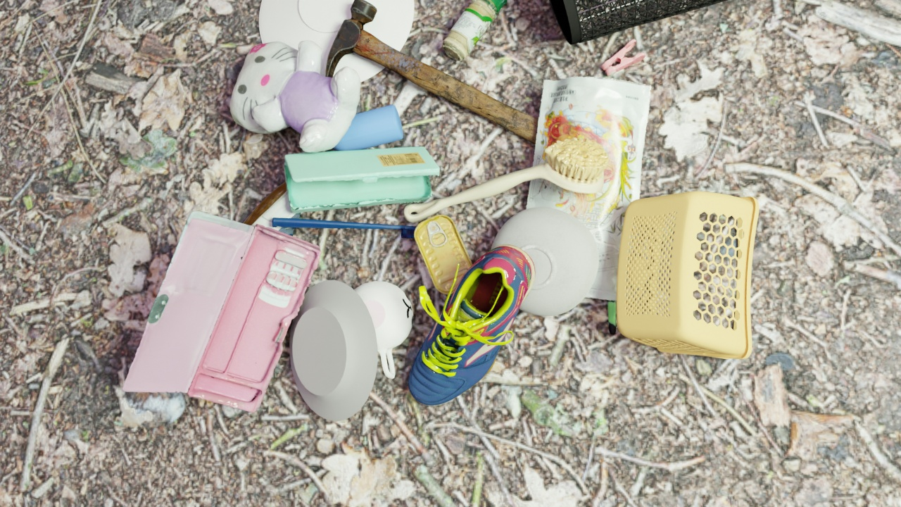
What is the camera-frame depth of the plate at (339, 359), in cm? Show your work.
Opposite edges: (333, 280), (333, 420)
Physical size parallel to the image plane ≈ 17.3 cm
Size in the image = 420 - 280 = 140 px
Focal length ≈ 650 px
Distance = focal length × physical size / size in the image = 650 × 17.3 / 140 = 80.3 cm
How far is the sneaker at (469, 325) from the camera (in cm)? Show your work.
Opposite edges: (492, 249), (442, 404)
Physical size parallel to the image plane ≈ 19.0 cm
Size in the image = √((492 - 442)² + (404 - 249)²) = 163 px
Distance = focal length × physical size / size in the image = 650 × 19.0 / 163 = 75.8 cm
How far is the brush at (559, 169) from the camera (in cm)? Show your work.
Opposite edges: (405, 206), (604, 175)
Physical size parallel to the image plane ≈ 24.8 cm
Size in the image = √((604 - 405)² + (206 - 175)²) = 201 px
Distance = focal length × physical size / size in the image = 650 × 24.8 / 201 = 80.2 cm
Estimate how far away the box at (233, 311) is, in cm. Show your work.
Opposite edges: (260, 225), (191, 397)
Physical size parallel to the image plane ≈ 22.7 cm
Size in the image = √((260 - 191)² + (397 - 225)²) = 185 px
Distance = focal length × physical size / size in the image = 650 × 22.7 / 185 = 79.8 cm
